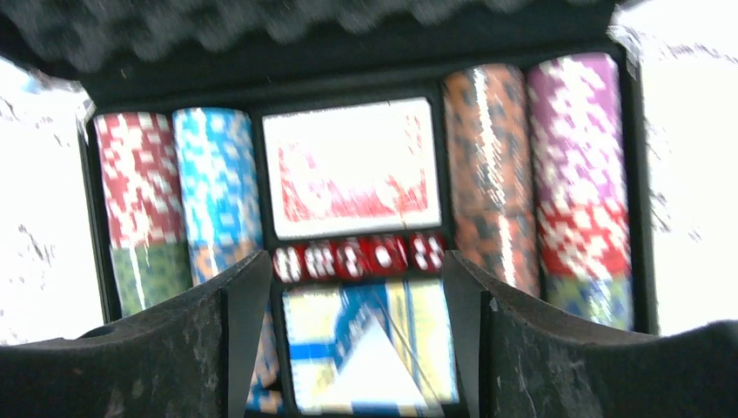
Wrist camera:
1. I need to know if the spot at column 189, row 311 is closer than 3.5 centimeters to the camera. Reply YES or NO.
NO
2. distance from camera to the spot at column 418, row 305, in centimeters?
20.3 centimeters
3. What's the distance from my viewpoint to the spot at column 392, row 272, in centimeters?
20.5 centimeters
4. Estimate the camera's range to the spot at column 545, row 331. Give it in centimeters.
6.9 centimeters
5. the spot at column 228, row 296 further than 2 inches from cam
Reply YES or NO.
YES
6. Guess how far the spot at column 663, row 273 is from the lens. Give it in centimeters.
21.9 centimeters
